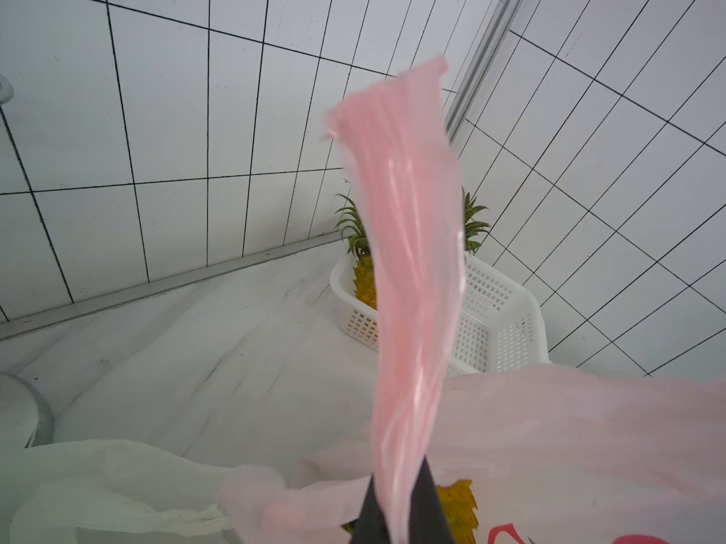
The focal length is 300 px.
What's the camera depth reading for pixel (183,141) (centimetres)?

38.7

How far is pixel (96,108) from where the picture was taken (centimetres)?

31.9

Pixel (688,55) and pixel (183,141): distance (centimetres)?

71.3

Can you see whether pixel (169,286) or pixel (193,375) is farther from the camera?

pixel (169,286)

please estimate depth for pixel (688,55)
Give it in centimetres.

40.9

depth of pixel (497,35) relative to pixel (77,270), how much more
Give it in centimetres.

16.1

